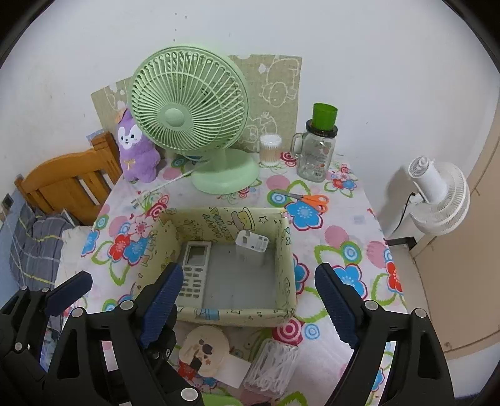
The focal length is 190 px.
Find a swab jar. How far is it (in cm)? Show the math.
Location: (270, 150)
Endpoints: (270, 133), (270, 166)
Size in the image = 166 - 133 = 33 px
True size: about 8.6 cm
Distance = focal length * true size / size in the image = 190 * 8.6 / 33 = 49.5 cm
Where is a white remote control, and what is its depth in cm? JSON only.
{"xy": [194, 269], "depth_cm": 29.4}
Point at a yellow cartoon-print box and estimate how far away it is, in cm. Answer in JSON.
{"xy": [283, 250], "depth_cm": 24.5}
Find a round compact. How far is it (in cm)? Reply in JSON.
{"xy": [205, 350], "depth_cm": 21.7}
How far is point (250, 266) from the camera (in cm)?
31.6
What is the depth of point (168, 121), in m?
0.26
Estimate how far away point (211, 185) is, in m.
0.44
